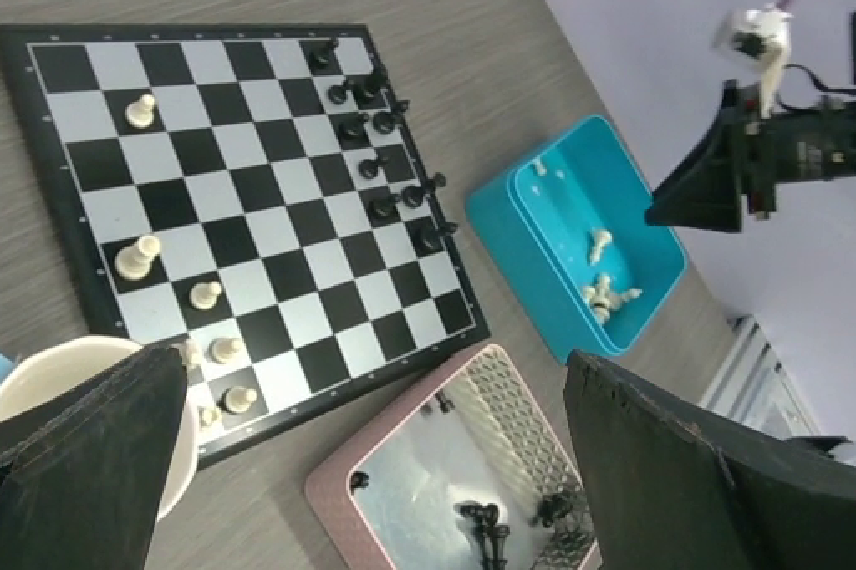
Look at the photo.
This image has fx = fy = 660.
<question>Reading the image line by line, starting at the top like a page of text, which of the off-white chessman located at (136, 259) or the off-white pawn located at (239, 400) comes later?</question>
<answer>the off-white pawn</answer>
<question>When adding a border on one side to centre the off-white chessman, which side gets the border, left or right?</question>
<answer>left</answer>
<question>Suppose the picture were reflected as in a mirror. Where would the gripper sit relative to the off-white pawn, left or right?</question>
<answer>left</answer>
